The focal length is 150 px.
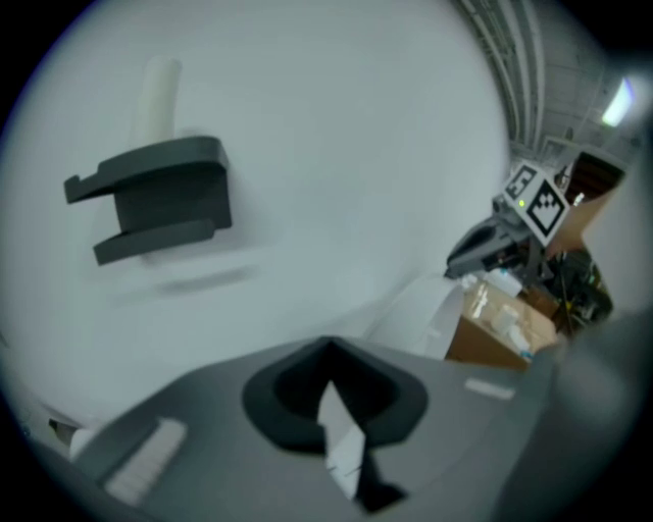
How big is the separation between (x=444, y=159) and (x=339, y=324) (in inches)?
24.63

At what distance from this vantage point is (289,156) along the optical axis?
193mm

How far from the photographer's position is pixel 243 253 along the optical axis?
21.9cm

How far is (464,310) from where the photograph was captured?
55.2 cm

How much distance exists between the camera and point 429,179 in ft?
1.22

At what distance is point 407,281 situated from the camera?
0.55 metres

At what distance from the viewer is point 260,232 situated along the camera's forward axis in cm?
22.1

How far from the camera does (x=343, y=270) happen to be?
1.118 ft

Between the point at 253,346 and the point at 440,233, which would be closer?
the point at 253,346

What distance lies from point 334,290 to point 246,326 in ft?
0.67

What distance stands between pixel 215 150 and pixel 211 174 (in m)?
0.08

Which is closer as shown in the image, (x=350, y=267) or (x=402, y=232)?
(x=350, y=267)

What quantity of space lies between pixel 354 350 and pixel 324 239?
0.730 feet

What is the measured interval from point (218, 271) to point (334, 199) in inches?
8.85

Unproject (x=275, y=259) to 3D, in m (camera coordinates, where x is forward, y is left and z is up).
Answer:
(0.251, 0.088, 0.005)

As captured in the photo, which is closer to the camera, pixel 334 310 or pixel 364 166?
pixel 364 166

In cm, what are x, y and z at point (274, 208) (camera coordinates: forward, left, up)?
(21.6, 7.9, 8.1)

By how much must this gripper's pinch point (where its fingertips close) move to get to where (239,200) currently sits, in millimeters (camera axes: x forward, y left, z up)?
(76, 130, 139)

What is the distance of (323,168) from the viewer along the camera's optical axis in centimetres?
22.6

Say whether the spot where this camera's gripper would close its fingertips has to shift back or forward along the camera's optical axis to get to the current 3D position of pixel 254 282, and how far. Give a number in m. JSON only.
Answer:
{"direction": "forward", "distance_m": 0.137}

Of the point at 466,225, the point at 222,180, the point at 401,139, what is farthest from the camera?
the point at 466,225

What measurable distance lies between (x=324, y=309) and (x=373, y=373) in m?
0.31

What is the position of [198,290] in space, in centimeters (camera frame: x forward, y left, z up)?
(20.0, 20.6, -4.4)

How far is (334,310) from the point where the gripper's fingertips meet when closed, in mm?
282

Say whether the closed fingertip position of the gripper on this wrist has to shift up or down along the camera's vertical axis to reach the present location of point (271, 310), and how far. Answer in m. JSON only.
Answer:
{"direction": "down", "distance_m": 0.042}

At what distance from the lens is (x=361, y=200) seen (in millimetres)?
288

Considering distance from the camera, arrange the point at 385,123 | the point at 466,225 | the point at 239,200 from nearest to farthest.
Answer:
the point at 239,200
the point at 385,123
the point at 466,225
